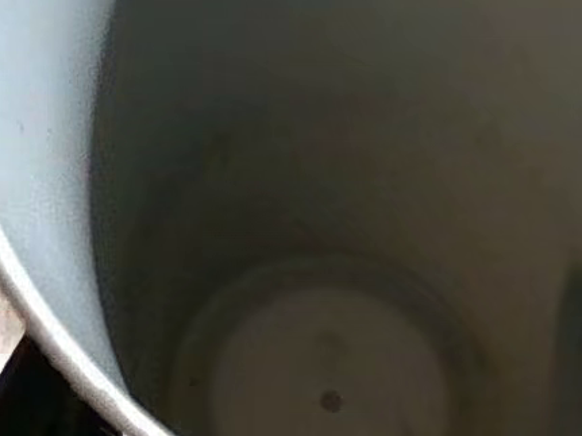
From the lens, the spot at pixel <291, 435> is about 14.9 centimetres away.
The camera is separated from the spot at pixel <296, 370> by 15.4 centimetres.
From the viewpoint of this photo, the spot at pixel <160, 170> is 12.1 centimetres away.
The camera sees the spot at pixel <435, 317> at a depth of 15.4 centimetres.
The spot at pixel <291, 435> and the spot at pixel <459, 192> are 5.1 centimetres apart.
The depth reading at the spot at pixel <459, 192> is 13.2 centimetres.
